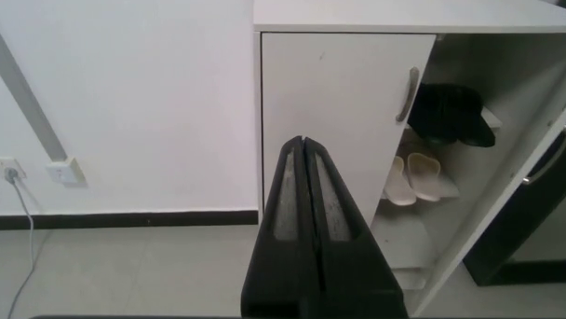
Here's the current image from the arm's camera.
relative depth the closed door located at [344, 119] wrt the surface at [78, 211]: -20 inches.
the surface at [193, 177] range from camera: 37 inches.
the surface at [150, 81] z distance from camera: 29 inches.
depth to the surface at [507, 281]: 38 inches.
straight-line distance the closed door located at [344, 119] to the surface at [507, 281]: 35 inches.
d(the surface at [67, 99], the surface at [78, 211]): 17 inches.
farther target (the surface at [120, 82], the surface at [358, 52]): The surface at [120, 82].
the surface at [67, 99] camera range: 29 inches.
